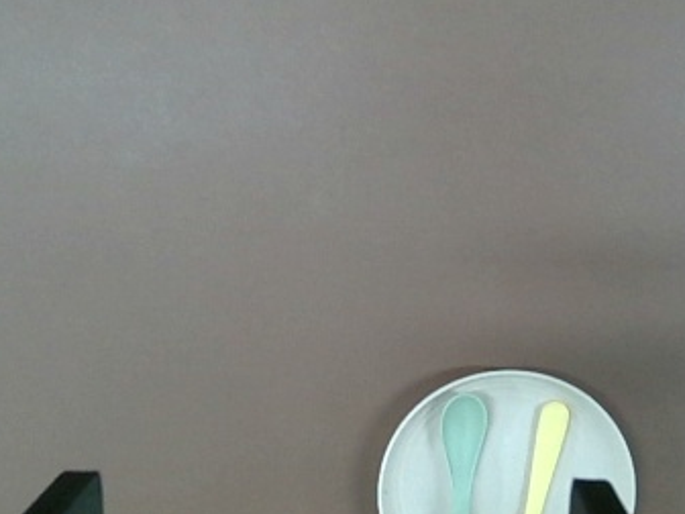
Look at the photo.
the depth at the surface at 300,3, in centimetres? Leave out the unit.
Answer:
59.3
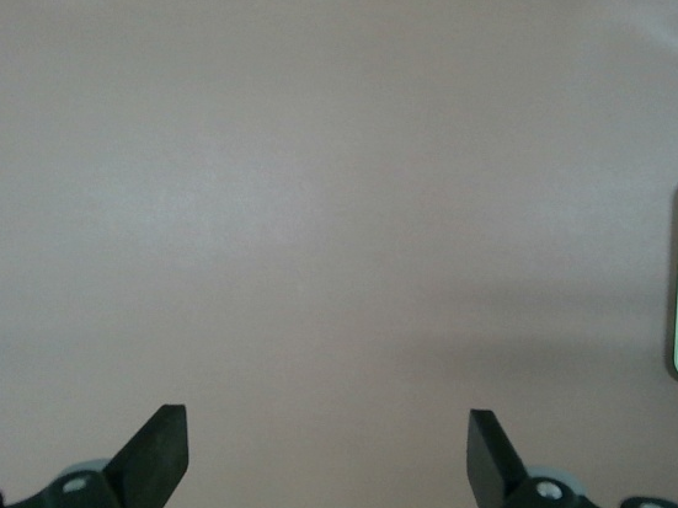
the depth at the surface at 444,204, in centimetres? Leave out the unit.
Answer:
59.5
